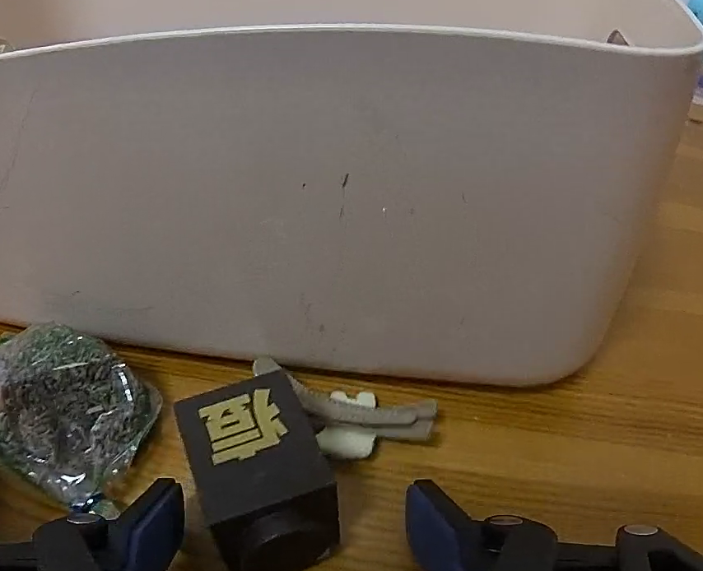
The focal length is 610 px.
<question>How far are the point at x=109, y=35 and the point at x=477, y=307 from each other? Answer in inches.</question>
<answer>Approximately 10.8 in.</answer>
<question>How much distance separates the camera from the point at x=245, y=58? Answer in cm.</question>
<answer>Estimated at 11.6 cm.</answer>
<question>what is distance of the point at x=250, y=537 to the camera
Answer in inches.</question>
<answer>I'd say 5.1 in.</answer>
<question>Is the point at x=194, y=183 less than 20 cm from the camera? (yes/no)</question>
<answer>yes</answer>
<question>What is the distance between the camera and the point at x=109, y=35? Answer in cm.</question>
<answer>Somewhere near 31.4 cm.</answer>
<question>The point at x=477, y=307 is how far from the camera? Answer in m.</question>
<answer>Looks like 0.160 m.</answer>
